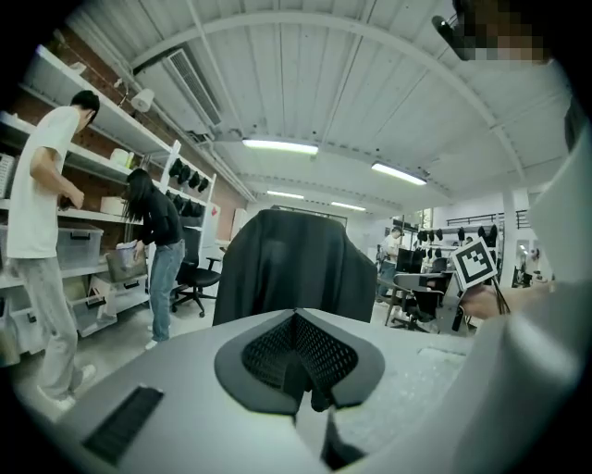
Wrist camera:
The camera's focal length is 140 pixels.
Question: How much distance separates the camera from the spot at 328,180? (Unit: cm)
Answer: 383.2

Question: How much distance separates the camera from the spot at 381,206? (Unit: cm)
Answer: 436.0

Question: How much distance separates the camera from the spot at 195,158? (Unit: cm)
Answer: 234.1

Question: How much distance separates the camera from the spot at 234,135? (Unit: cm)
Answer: 226.0

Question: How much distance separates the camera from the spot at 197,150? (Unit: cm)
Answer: 222.6

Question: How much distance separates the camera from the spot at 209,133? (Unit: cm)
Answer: 196.5

